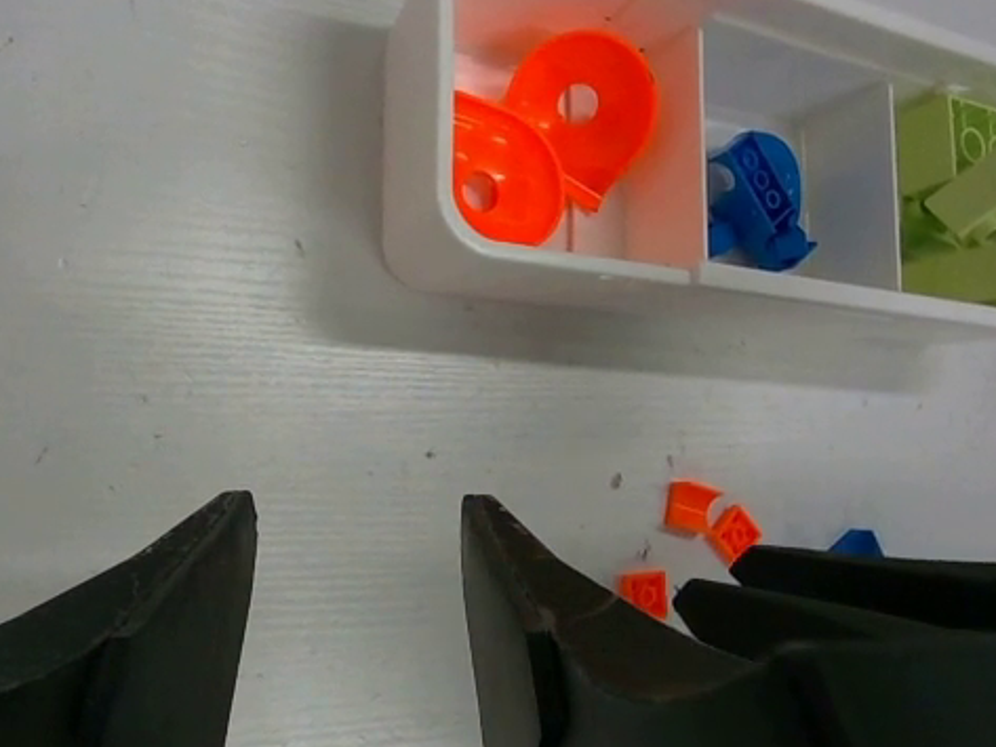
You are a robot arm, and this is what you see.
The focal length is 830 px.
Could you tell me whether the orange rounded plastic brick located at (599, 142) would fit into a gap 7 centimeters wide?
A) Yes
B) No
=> A)
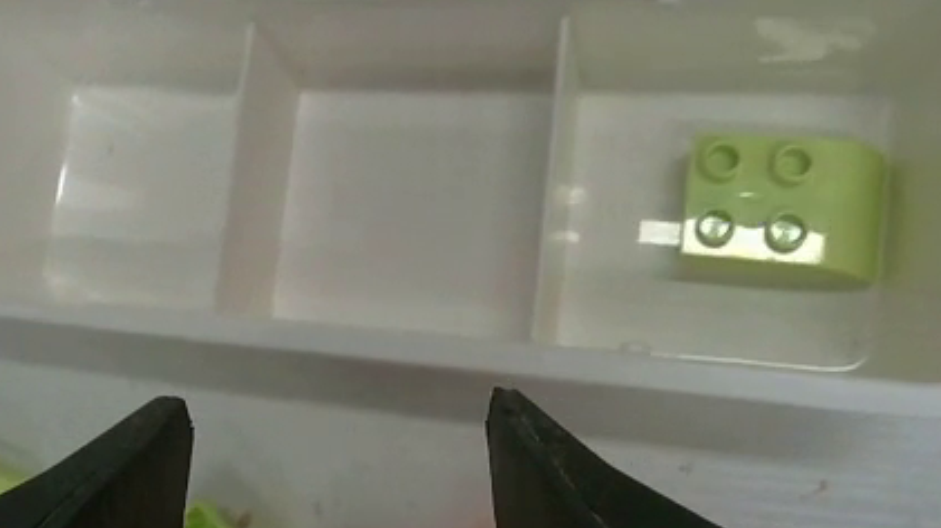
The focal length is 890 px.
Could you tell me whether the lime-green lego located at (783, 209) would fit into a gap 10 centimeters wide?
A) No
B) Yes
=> B)
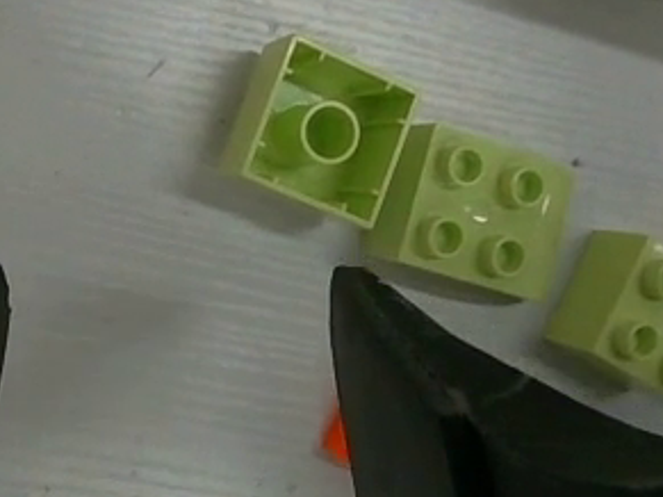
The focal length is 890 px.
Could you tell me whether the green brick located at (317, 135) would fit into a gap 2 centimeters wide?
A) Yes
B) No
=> B)
